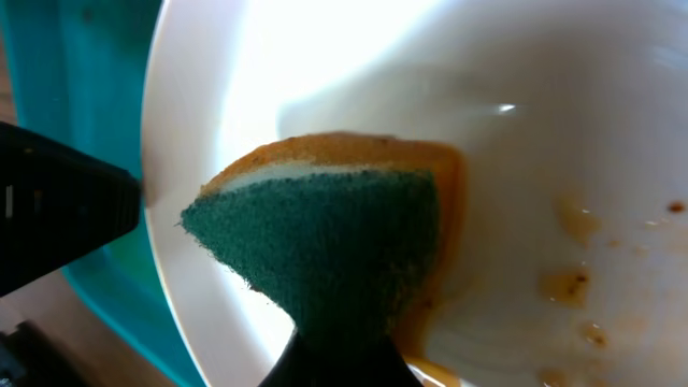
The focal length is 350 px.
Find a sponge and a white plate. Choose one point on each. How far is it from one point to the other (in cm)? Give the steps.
Sponge: at (316, 215), depth ≈ 6.1 cm
White plate: at (541, 82), depth ≈ 6.7 cm
Offset across the image ≈ 5.0 cm
Depth offset = 6.7 - 6.1 = 0.6 cm
Total distance = √(offset across the image² + depth offset²) = √(5.0² + 0.6²) = 5.0 cm
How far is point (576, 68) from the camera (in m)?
0.064
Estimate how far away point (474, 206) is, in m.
0.078
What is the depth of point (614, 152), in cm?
6.4
